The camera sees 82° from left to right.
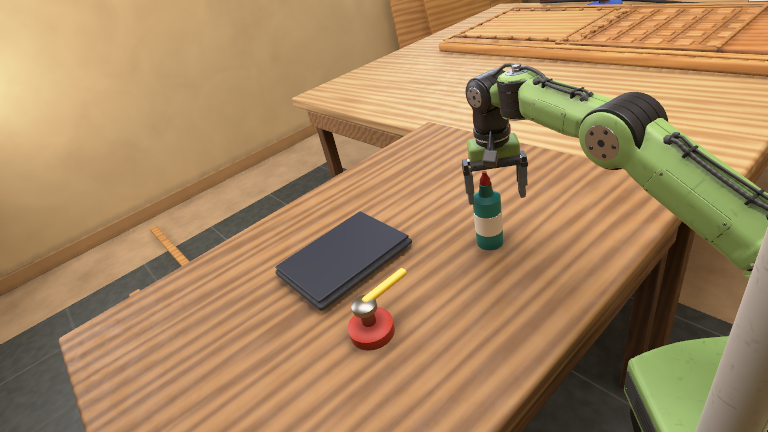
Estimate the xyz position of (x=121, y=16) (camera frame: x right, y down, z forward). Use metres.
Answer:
(-1.630, -1.239, 2.748)

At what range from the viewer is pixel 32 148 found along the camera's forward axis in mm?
2664

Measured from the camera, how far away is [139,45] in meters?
2.859

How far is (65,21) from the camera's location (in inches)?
101.57

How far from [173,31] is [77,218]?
1.398 m

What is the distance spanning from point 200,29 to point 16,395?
239.1 cm

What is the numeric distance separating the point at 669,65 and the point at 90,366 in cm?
202.7

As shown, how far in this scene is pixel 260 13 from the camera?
330.1cm

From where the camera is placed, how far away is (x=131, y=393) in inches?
34.20

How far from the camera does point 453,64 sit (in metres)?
2.219

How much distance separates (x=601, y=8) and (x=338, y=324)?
222.6 centimetres

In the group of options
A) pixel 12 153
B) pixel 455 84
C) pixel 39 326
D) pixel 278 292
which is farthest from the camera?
pixel 12 153

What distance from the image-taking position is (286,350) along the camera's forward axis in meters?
0.880

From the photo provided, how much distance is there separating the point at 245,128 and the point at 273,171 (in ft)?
1.380

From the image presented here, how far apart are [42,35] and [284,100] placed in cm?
159.4

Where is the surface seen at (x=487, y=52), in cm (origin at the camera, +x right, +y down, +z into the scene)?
(51.7, -81.6, 221.0)

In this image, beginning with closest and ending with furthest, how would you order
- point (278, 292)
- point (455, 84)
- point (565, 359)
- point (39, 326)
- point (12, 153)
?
point (565, 359)
point (278, 292)
point (455, 84)
point (39, 326)
point (12, 153)

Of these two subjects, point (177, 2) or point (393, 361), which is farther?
point (177, 2)

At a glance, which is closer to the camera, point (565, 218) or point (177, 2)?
point (565, 218)

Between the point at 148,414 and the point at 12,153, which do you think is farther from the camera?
the point at 12,153

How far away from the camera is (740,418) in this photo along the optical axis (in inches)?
16.84

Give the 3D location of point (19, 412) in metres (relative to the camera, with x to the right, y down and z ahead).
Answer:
(-1.597, 0.861, 1.940)

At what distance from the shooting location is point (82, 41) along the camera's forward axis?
2.661 metres
